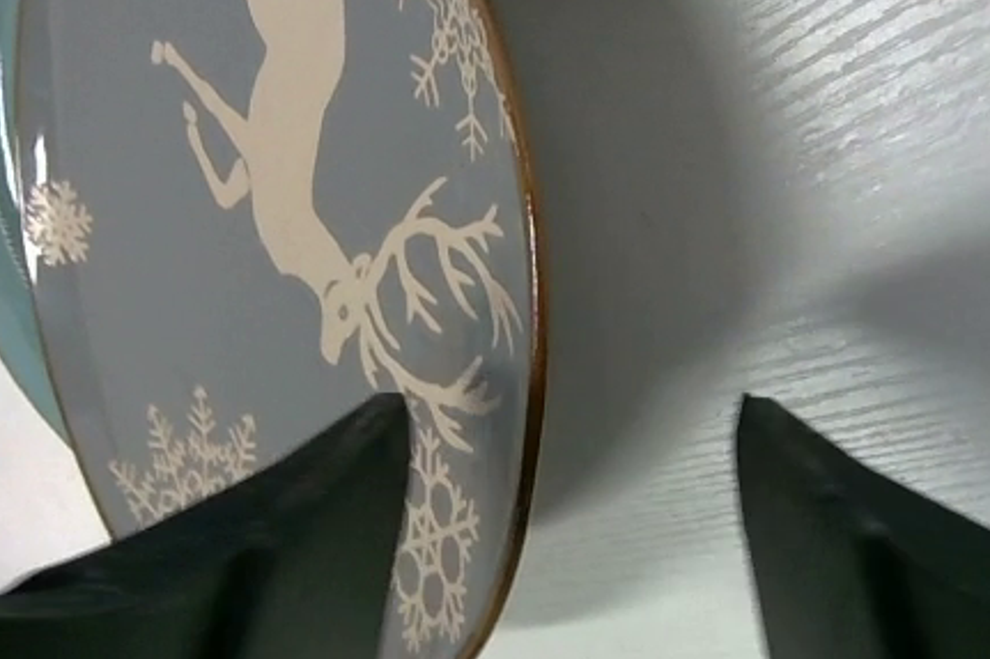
Tell me the sideways offset of the grey-brown reindeer plate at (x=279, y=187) relative to the end effector.
Options: left: 6.2cm | right: 6.2cm
left: 6.2cm
Please estimate how far the grey-brown reindeer plate lies ahead of the gripper tips along its pointing axis.
Options: 1.7cm | 3.2cm | 6.1cm
6.1cm
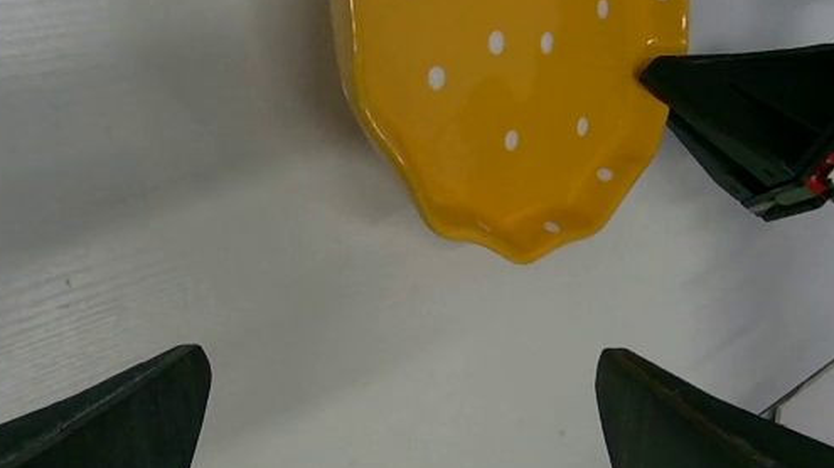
Tell me the sideways offset of the yellow-orange plate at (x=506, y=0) relative to the end effector.
Options: right: 3.4cm | left: 3.4cm
right: 3.4cm
Please estimate how far the yellow-orange plate lies ahead of the gripper tips along its pointing axis.
Options: 48.7cm | 8.6cm | 27.4cm | 15.4cm
15.4cm
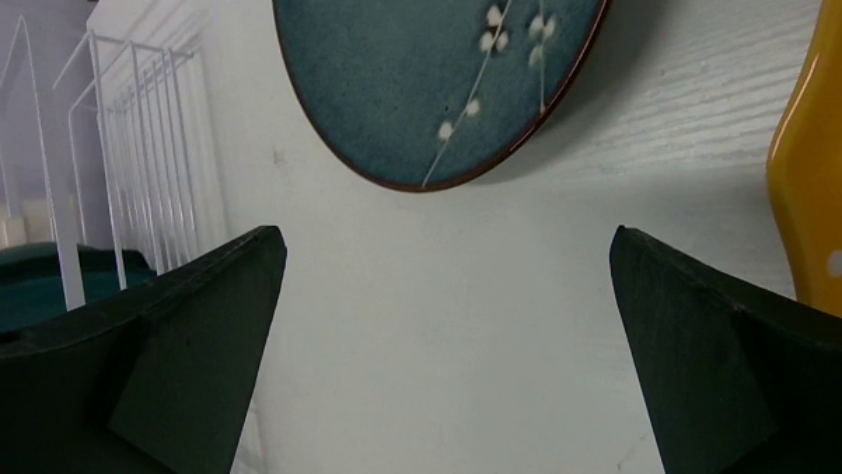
Tell me the sideways offset of the yellow plate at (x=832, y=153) relative to the end effector.
Options: left: 9.4cm | right: 9.4cm
right: 9.4cm
Please estimate how far the yellow plate lies ahead of the gripper tips along its pointing axis.
0.7cm
